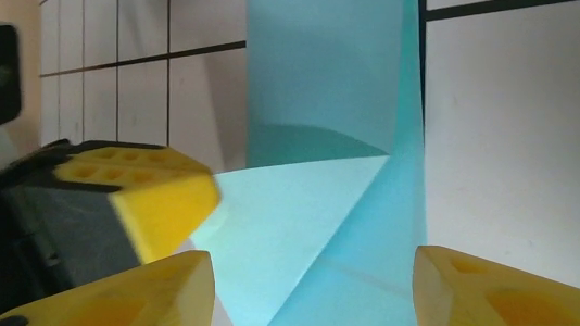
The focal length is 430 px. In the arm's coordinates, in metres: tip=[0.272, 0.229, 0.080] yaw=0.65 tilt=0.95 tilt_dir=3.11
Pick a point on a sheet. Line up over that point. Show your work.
Sheet: at (329, 65)
Where the gripper would land: (467, 227)
Offset right in the image ≈ -0.057 m
Offset up in the image ≈ 0.061 m
Image right, in the arm's axes = (cos(yaw), sin(yaw)) = (cos(0.65), sin(0.65)) = (0.796, 0.605)
Image up, in the arm's axes = (-sin(yaw), cos(yaw)) = (-0.605, 0.796)
Move = offset right * image right + offset up * image up = -0.057 * (0.796, 0.605) + 0.061 * (-0.605, 0.796) = (-0.082, 0.014) m
Target = tip + move = (0.272, 0.229) + (-0.082, 0.014) = (0.190, 0.243) m
Length of the move = sqrt((-0.082)^2 + 0.014^2) = 0.083 m
Lined up to begin with (within 0.02 m)? 0.083 >= 0.02, so no
